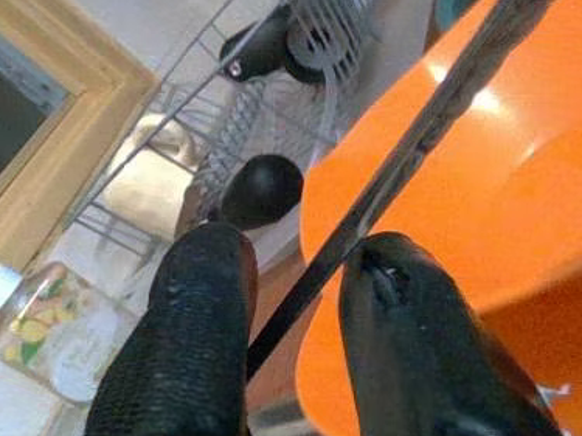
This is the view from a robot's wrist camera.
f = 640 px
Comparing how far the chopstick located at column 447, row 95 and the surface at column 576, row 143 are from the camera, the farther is the surface at column 576, row 143.
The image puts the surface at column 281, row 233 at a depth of 16.7 inches.
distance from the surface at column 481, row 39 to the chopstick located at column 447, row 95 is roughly 0.3 inches
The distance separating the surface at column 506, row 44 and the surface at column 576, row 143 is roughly 8.0 inches.
